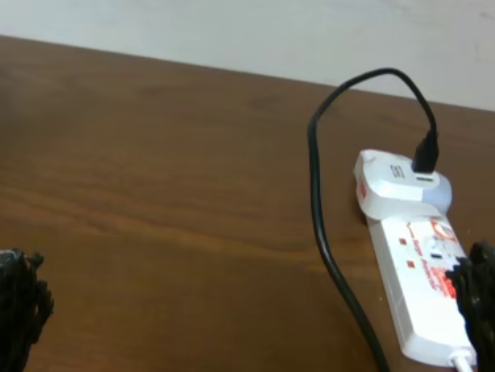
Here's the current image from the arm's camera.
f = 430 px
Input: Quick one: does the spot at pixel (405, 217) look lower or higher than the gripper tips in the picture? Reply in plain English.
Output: The spot at pixel (405, 217) is higher in the picture.
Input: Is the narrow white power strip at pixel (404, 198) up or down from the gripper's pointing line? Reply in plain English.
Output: You'd move down.
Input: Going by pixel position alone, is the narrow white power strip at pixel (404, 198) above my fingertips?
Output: Yes.
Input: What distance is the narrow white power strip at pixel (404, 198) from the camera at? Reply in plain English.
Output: 34.1 cm from the camera.
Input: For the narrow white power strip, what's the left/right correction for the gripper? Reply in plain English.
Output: 13.2 cm right, more or less.
